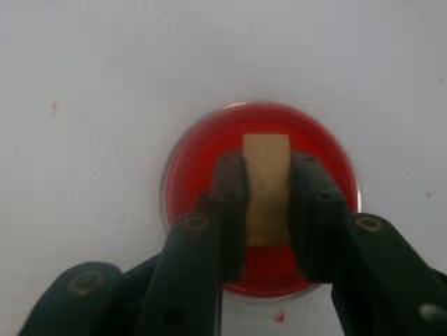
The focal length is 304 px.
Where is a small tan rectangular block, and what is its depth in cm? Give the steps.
Location: (267, 185)
Endpoints: (266, 135), (266, 247)
Span in the image = 247 - 135 = 112 px
True span ~ 3.5 cm
Depth = focal length * true span / span in the image = 304 * 3.5 / 112 = 9.5 cm
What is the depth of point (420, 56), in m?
0.156
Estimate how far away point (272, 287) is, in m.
0.109
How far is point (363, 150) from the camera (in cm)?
14.2
